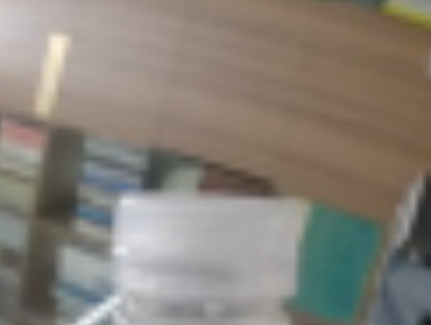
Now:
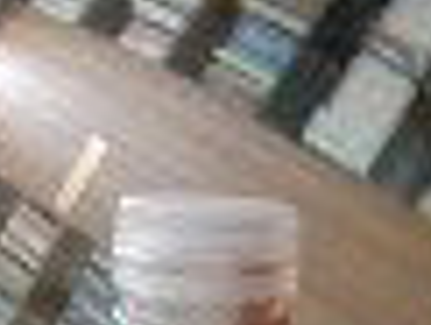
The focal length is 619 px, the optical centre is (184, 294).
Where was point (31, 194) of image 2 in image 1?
[10, 109]
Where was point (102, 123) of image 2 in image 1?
[56, 21]
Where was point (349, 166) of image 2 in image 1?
out of view
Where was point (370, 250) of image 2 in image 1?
[351, 61]
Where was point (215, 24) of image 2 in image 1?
out of view
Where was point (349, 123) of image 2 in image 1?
out of view
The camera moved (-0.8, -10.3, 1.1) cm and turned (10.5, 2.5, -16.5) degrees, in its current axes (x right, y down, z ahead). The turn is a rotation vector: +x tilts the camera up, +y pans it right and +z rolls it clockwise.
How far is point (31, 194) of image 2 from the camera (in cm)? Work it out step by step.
Match in image 1: (10, 109)
Lens distortion: too large to triangulate
Estimated depth ~ 267.6 cm
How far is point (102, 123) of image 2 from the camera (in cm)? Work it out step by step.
Match in image 1: (56, 21)
Lens distortion: too large to triangulate
Estimated depth ~ 257.5 cm
